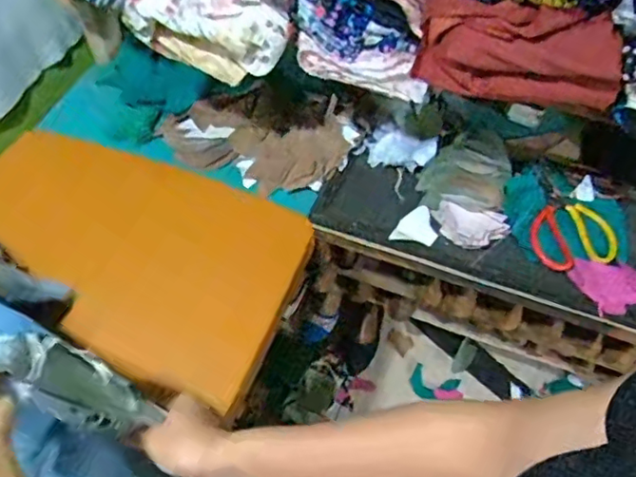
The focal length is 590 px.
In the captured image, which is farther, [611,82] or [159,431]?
[611,82]

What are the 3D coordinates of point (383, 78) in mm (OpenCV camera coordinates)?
(85, -203, 750)

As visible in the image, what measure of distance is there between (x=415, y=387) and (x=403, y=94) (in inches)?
33.22

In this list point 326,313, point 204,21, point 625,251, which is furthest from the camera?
point 326,313

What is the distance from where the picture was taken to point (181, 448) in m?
0.461

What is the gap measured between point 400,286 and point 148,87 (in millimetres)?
582

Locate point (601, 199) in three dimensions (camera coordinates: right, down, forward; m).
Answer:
(0.441, -0.060, 0.899)

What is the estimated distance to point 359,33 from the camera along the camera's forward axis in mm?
742

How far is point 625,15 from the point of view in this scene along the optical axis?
2.043 feet

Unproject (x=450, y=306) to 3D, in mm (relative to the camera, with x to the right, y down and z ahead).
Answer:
(250, 129, 1095)

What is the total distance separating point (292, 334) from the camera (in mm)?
1424

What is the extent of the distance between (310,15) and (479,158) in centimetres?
35.6

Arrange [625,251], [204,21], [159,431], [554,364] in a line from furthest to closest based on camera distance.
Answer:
[554,364] → [625,251] → [204,21] → [159,431]

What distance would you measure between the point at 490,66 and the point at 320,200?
0.364 meters

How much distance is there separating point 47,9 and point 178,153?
1.239ft

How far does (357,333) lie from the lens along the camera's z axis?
1422 mm

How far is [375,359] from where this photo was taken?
1.434 meters

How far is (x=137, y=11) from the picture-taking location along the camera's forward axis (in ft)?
2.429

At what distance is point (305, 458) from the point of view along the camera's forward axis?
43.2 centimetres

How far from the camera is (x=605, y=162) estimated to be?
100.0cm

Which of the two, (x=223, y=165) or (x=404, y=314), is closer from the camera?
(x=223, y=165)

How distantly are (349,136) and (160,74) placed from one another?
0.351 metres

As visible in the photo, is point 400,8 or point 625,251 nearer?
point 400,8
